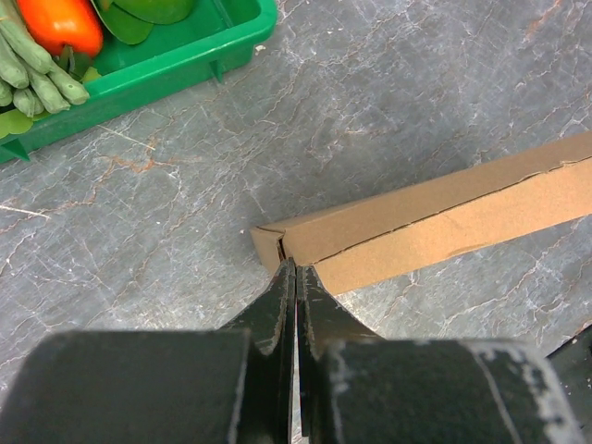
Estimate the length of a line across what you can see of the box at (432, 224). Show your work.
Real span: about 4.1 cm
Edges: (421, 183), (443, 260)
Apparent span = sqrt((443 - 421)^2 + (260 - 183)^2) = 80 px
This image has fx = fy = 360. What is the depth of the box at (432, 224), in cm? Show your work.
Depth = focal length * real span / apparent span = 360 * 4.1 / 80 = 18.4 cm
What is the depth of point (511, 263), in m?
0.322
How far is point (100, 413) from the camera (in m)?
0.030
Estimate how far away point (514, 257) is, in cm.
32.4
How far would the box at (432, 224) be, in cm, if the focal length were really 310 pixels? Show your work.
Depth = focal length * real span / apparent span = 310 * 4.1 / 80 = 15.9 cm
